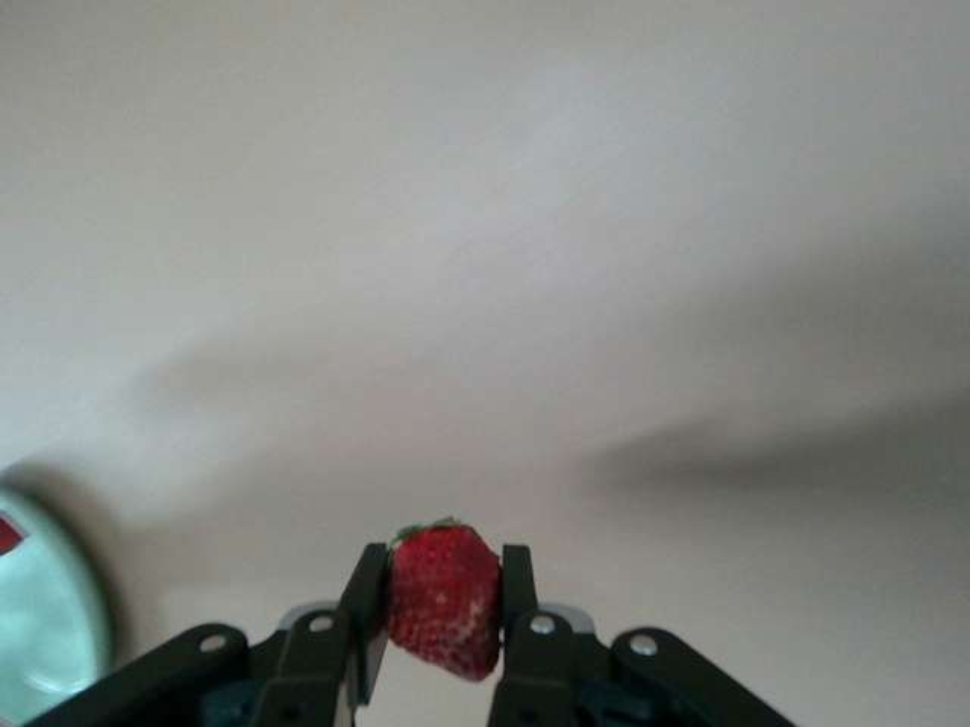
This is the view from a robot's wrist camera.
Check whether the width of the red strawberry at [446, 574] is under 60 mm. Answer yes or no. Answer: Yes.
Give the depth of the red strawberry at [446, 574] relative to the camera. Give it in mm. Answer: 134 mm.
